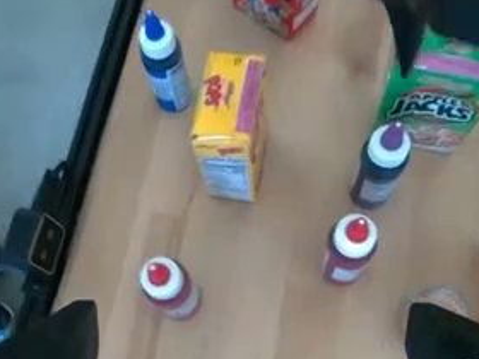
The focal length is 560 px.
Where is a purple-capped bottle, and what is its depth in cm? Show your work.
Location: (385, 153)
Edges: (362, 157), (401, 173)
Apparent span = √((401 − 362)² + (173 − 157)²) = 42 px
Real span ≈ 3.1 cm
Distance from the camera = focal length × real span ÷ apparent span = 560 × 3.1 ÷ 42 = 41.3 cm
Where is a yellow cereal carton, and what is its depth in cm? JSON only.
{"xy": [230, 123], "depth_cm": 37.2}
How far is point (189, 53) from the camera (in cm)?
53.7
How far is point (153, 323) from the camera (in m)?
0.464
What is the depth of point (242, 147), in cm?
37.6
